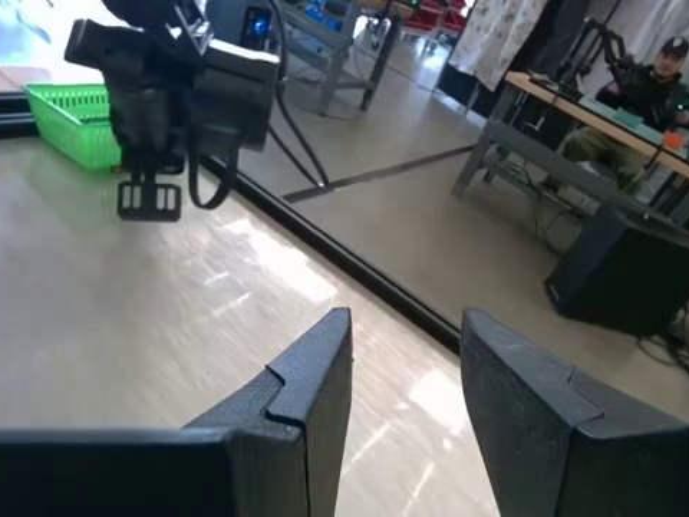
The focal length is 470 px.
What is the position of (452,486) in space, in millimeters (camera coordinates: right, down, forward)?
(85, 177, 355)

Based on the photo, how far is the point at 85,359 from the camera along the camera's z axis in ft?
1.119

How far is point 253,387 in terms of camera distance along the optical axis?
0.227ft

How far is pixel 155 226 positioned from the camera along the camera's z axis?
0.483 meters

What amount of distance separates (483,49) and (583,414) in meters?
4.494

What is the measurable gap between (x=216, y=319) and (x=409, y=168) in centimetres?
296.4

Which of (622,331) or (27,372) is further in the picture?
(622,331)

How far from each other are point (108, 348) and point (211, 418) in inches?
13.20

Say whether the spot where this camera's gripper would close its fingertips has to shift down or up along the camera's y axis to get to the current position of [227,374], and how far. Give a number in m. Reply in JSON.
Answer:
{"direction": "down", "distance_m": 0.072}

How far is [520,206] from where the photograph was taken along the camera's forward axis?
3432 mm

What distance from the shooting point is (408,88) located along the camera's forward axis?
15.017ft

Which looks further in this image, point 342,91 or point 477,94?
point 477,94

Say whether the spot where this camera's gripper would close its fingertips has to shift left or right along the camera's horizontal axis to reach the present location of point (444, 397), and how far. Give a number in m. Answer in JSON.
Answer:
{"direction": "right", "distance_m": 0.076}

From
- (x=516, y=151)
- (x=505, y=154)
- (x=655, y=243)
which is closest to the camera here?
(x=655, y=243)

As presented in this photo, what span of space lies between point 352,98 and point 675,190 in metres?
2.395

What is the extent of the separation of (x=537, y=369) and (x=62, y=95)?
61.6 cm

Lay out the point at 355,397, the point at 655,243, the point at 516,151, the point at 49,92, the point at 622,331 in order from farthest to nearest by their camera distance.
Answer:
1. the point at 516,151
2. the point at 622,331
3. the point at 655,243
4. the point at 49,92
5. the point at 355,397

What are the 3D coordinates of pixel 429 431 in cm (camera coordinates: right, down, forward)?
(7.3, 14.7, 39.0)

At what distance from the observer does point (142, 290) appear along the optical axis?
410 mm

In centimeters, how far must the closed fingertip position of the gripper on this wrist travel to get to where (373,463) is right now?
27.7

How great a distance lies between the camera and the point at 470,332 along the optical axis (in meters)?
0.095

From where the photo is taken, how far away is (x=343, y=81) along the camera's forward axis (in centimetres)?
329.8

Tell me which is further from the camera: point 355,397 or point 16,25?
point 16,25

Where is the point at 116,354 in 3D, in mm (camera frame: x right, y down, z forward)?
(-168, 71, 354)

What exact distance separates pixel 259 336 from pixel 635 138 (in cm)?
257.1

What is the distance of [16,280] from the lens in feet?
1.234

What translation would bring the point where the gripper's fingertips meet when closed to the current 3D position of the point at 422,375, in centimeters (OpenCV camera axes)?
(5.8, 9.3, 33.2)
